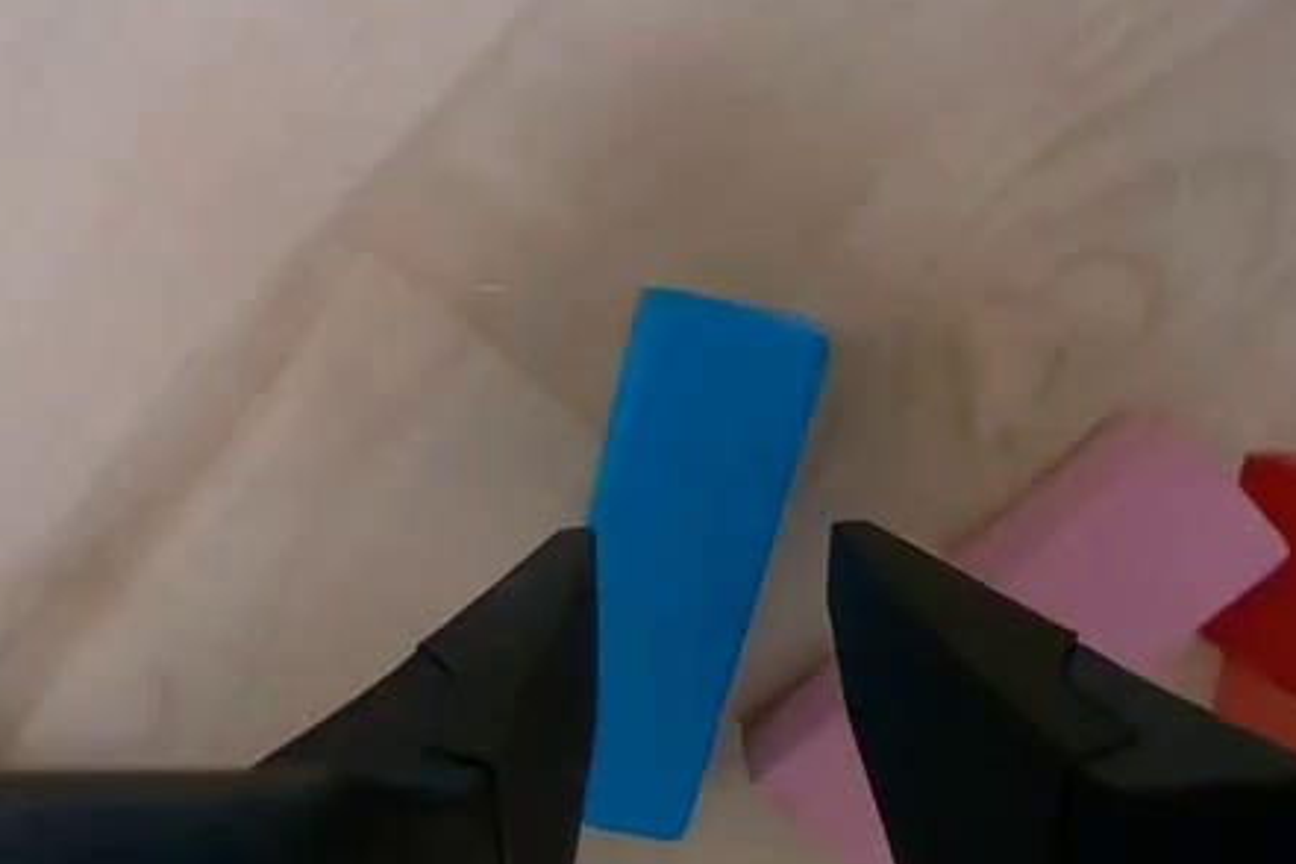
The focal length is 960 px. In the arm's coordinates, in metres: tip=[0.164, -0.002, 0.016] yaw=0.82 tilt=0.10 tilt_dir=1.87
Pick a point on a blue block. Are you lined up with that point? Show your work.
Blue block: pixel (703, 436)
Spot straight below the gripper: (692, 543)
Offset right in the picture ≈ 0.002 m
Offset up in the picture ≈ 0.014 m
Picture right, in the arm's axes = (cos(yaw), sin(yaw)) = (cos(0.82), sin(0.82)) = (0.682, 0.731)
Picture up, in the arm's axes = (-sin(yaw), cos(yaw)) = (-0.731, 0.682)
Move = offset right × picture right + offset up × picture up = 0.002 × (0.682, 0.731) + 0.014 × (-0.731, 0.682) = (-0.009, 0.011) m
Goal = tip + move = (0.164, -0.002) + (-0.009, 0.011) = (0.155, 0.009) m
Distance to move = √((-0.009)² + 0.011²) = 0.014 m
Lined up (within 0.02 m)? 0.014 < 0.02, so yes
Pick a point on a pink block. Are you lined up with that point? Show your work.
Pink block: pixel (1080, 539)
Spot straight below the gripper: (692, 543)
Offset right in the picture ≈ 0.051 m
Offset up in the picture ≈ 0.000 m
Picture right, in the arm's axes = (cos(yaw), sin(yaw)) = (cos(0.82), sin(0.82)) = (0.682, 0.731)
Picture up, in the arm's axes = (-sin(yaw), cos(yaw)) = (-0.731, 0.682)
Move = offset right × picture right + offset up × picture up = 0.051 × (0.682, 0.731) + 0.000 × (-0.731, 0.682) = (0.035, 0.037) m
Goal = tip + move = (0.164, -0.002) + (0.035, 0.037) = (0.199, 0.035) m
Distance to move = √(0.035² + 0.037²) = 0.051 m
Lined up (within 0.02 m)? 0.051 ≥ 0.02, so no
